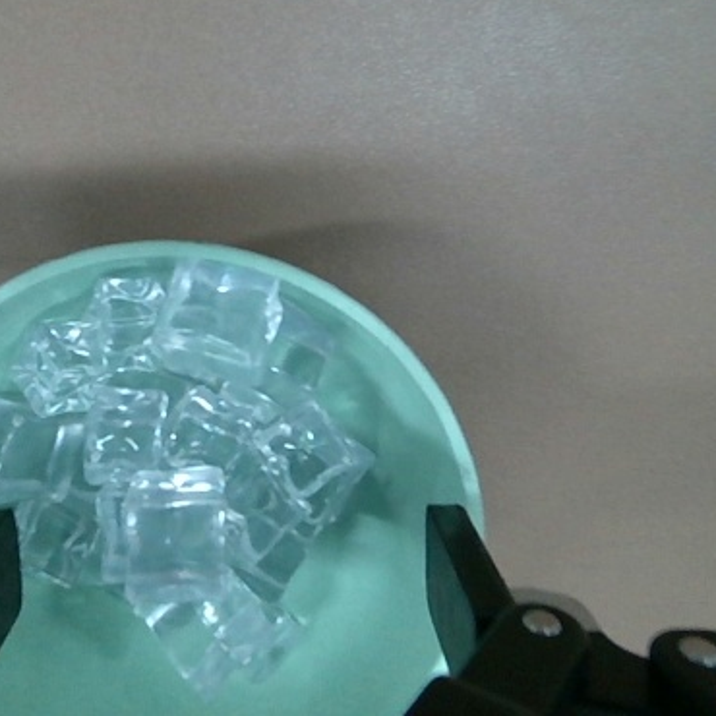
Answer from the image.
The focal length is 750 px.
(1) In a selfie-style mirrored version of this photo, is the pale green bowl seen at (76, 656) on the right side?
Solution: yes
(2) Hit the ice cube seen at (217, 324) from its left side, as seen in the image: would it move toward the picture's middle?
Solution: yes
